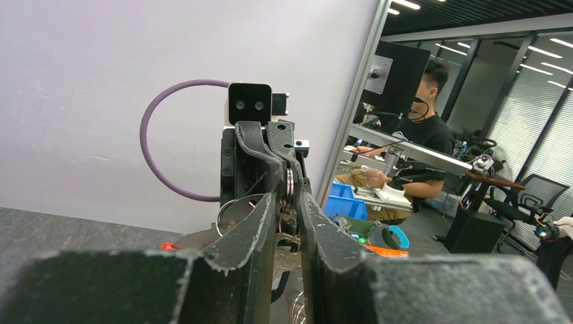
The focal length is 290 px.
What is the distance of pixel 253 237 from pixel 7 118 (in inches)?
38.76

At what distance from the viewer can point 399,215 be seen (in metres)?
1.508

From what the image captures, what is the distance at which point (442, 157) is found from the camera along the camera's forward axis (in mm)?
898

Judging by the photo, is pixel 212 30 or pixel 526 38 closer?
pixel 212 30

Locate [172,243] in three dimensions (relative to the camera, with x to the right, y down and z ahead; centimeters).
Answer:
(-33.0, 22.5, 81.0)

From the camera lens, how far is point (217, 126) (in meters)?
0.822

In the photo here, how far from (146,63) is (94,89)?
0.154 meters

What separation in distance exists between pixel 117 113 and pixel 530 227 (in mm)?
4321

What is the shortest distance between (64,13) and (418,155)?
1045mm

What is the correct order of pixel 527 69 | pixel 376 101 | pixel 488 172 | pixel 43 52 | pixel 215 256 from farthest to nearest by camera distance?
pixel 527 69, pixel 488 172, pixel 376 101, pixel 43 52, pixel 215 256

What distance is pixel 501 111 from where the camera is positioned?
4.198m

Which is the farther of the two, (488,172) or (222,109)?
(488,172)

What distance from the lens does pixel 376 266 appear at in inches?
1.29

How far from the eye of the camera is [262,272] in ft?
0.248

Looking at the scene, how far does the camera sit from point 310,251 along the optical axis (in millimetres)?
83

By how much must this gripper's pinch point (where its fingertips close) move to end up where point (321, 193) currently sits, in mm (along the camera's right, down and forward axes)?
(99, 78, 774)

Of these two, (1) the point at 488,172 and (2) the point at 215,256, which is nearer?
(2) the point at 215,256

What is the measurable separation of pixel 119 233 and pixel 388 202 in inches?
45.49

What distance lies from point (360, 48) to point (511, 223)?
11.963ft

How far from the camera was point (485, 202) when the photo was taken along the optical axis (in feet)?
10.973

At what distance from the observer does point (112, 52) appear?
726 millimetres

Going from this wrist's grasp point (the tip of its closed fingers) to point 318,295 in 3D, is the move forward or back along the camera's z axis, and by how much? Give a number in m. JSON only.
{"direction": "back", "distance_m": 0.089}

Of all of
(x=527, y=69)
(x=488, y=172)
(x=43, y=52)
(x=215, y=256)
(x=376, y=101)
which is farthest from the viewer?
(x=527, y=69)

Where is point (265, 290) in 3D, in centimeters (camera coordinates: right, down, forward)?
(-0.7, 3.6, 8.3)

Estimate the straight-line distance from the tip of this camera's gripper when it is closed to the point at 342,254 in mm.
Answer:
77

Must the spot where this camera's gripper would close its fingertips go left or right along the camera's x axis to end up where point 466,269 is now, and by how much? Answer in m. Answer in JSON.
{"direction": "right", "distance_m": 0.021}

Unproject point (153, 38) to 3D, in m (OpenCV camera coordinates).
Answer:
(-0.347, -0.314, 0.728)
